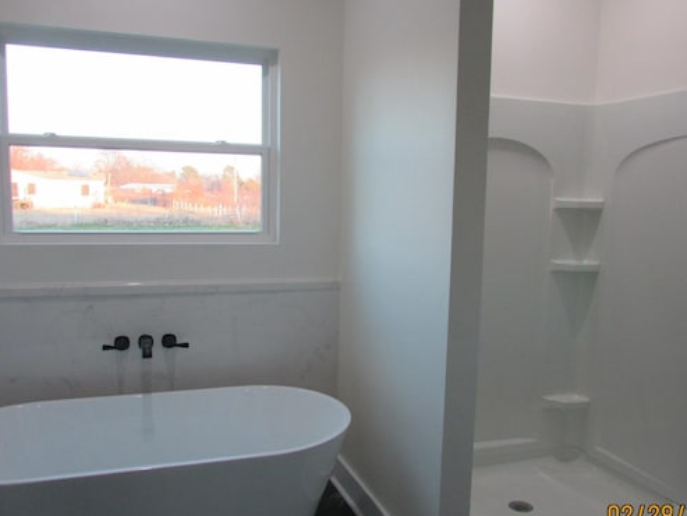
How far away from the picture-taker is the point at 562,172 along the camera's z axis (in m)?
2.94

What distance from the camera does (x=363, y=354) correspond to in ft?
8.64

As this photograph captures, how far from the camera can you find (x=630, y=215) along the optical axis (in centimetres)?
275

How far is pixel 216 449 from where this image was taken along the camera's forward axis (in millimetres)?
2536

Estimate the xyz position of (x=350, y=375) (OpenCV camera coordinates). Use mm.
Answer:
(35, 586, 2810)

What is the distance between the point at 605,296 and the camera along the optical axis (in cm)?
290

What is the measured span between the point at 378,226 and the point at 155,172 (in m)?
1.13

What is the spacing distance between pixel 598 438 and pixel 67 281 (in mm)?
2739

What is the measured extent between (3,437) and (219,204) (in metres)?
1.36

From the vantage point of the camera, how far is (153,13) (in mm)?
2593

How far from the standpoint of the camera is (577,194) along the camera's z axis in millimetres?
2988

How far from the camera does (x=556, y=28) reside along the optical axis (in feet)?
9.33

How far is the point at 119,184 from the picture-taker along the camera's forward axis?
2715mm

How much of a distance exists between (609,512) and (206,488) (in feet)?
5.84

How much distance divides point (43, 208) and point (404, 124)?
1.68 metres

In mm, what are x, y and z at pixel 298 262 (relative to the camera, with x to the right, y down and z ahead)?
(-225, 26, 2891)

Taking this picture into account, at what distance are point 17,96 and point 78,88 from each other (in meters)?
0.26

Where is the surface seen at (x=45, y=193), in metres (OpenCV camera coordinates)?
(-1.36, -0.29, 2.63)
